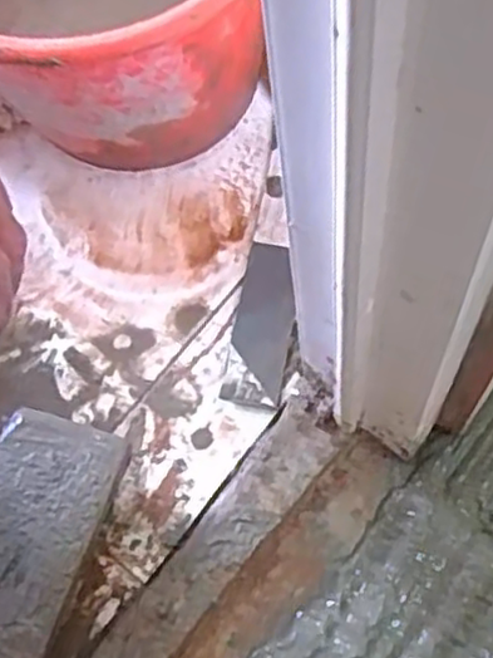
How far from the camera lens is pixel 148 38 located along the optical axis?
461 millimetres

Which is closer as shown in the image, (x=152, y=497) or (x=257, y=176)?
(x=152, y=497)

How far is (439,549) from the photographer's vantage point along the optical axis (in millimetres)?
525

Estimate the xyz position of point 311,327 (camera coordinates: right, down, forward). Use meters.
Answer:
(0.036, -0.001, 0.433)

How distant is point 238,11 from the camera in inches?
20.37

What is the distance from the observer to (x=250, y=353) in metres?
0.576

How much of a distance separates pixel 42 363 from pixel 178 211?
0.500ft

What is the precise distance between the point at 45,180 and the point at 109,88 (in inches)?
6.44

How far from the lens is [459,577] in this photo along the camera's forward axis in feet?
1.697

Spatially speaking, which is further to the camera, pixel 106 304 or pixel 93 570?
pixel 106 304

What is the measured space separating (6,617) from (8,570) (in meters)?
0.026

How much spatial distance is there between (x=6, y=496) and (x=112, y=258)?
0.658 feet

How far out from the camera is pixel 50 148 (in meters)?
0.675

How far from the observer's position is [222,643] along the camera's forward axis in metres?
0.528

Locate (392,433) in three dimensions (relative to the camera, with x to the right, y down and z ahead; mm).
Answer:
(92, 66, 508)

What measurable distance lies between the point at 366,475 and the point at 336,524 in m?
0.038

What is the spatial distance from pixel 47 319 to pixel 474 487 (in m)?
0.330

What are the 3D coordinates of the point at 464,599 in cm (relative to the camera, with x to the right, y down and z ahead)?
(14.0, 17.3, 51.3)

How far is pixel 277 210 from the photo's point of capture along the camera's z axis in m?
0.621

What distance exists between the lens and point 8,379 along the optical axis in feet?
2.022
